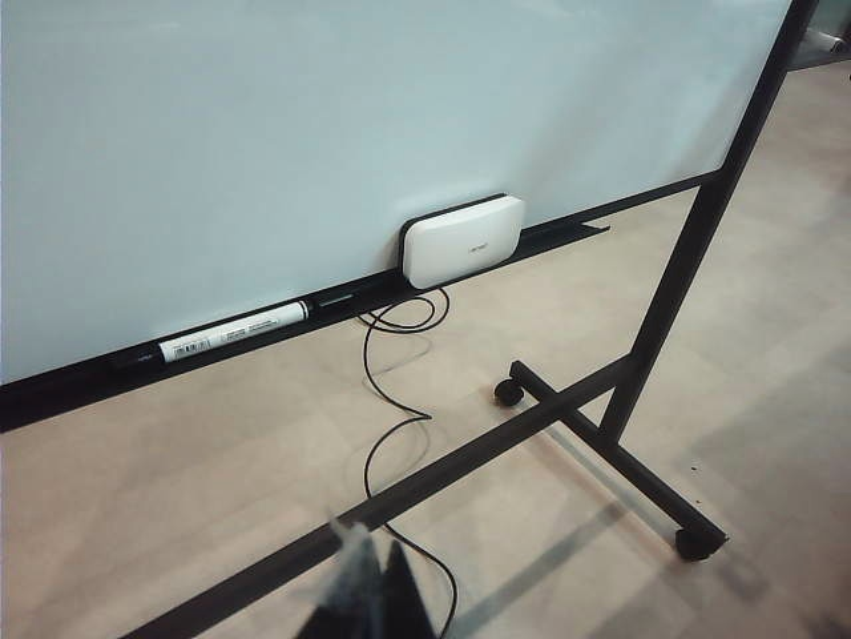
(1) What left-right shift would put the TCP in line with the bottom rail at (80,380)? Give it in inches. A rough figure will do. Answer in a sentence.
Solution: My estimate is 9 inches to the left.
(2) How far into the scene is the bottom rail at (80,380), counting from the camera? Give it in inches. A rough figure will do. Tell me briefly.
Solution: 15 inches.
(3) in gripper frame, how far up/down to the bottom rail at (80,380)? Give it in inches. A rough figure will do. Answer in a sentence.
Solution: Move the gripper 6 inches down.
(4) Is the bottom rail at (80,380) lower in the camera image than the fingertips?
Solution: No.
